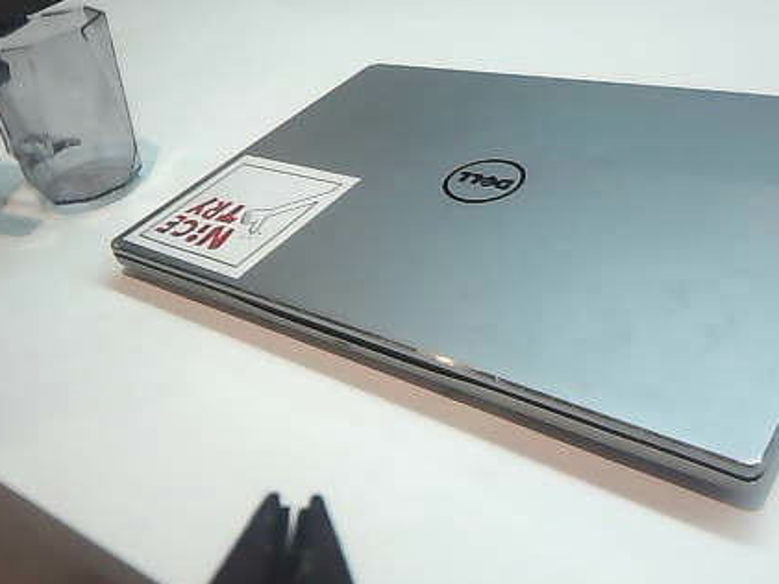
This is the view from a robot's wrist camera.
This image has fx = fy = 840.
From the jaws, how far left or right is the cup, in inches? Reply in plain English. Roughly 7 in left for the cup.
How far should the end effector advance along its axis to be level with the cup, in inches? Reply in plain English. Close to 15 in.
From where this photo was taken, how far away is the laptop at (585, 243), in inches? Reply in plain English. About 14 in.
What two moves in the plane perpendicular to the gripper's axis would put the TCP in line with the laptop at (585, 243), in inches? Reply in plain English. Go 4 in right and 4 in down.
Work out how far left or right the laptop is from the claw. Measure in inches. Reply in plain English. Best guess: 4 in right.
